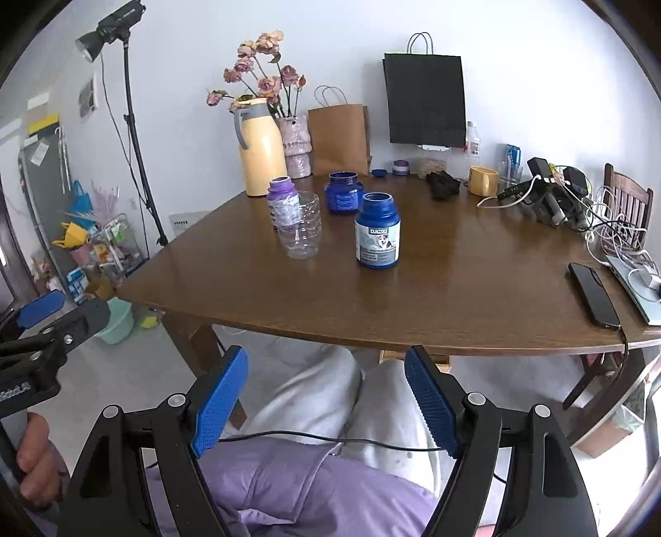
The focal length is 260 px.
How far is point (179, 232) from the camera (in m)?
1.362
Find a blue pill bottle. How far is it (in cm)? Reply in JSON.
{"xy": [377, 219], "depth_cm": 32.0}
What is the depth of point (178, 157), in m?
1.057
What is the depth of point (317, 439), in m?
0.308
